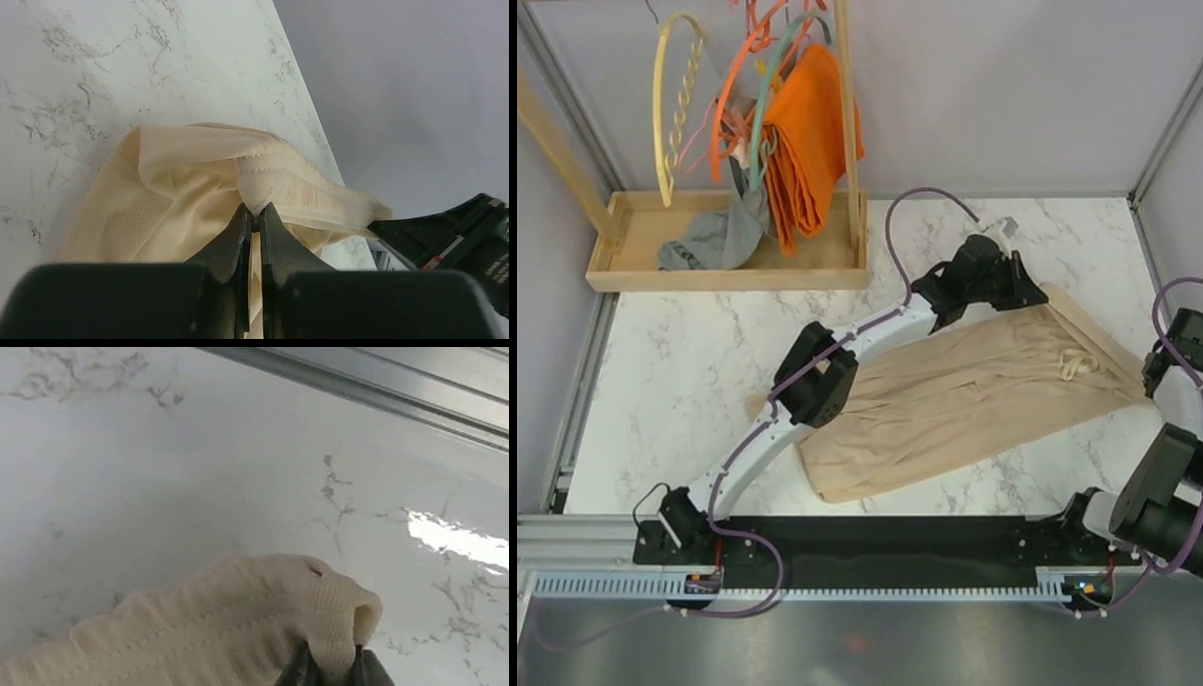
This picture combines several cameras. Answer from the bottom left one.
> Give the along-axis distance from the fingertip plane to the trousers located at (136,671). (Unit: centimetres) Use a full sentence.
Measured along the approach axis, the fingertips are short of the trousers located at (136,671) by 1.2 cm.
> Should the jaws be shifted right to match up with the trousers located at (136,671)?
No.
